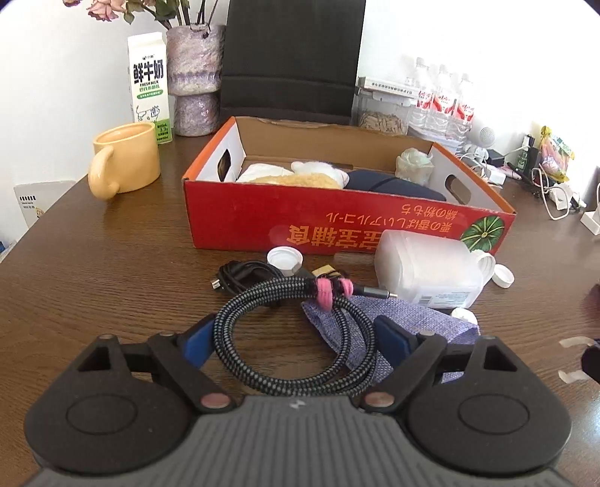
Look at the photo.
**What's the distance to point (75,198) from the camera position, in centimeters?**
31.2

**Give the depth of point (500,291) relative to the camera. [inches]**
9.5

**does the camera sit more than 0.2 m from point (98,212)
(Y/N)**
Y

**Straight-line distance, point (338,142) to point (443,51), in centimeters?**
42.0

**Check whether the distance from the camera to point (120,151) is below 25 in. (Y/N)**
Y

